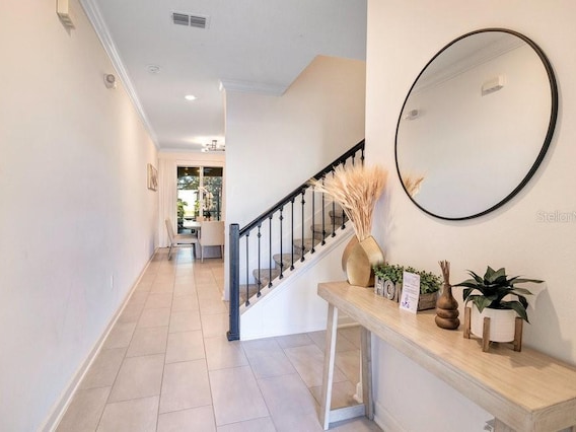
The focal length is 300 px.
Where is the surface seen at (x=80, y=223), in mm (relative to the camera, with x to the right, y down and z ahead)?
(-1434, 53, 2025)

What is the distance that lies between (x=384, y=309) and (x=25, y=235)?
167 centimetres

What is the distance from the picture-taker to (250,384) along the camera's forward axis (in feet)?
6.77

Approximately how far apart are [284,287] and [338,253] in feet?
2.10

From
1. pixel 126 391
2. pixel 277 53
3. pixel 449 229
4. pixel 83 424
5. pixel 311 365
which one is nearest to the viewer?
pixel 449 229

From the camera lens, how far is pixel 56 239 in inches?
64.8

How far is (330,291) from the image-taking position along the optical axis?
165 cm

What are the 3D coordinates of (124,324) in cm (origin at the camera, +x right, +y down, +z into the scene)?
(-166, 109, 299)

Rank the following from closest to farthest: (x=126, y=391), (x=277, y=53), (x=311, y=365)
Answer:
(x=126, y=391) < (x=311, y=365) < (x=277, y=53)

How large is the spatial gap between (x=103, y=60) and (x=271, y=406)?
3022 mm

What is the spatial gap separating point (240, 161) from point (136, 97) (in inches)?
67.2

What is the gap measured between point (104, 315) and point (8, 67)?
2.17m

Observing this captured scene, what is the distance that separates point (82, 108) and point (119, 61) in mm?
1149

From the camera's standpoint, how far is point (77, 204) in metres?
1.97

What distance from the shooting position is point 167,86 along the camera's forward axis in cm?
367

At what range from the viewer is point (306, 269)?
296 centimetres

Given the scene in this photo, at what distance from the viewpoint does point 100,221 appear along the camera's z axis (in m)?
2.51

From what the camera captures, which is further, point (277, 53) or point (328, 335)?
point (277, 53)

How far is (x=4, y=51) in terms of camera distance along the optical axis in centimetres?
117

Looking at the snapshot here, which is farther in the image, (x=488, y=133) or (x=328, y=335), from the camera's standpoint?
(x=328, y=335)

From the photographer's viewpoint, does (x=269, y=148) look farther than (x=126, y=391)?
Yes

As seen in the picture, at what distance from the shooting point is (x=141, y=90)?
378cm

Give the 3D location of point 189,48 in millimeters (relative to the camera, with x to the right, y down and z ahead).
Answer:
(-914, -1545, 2748)
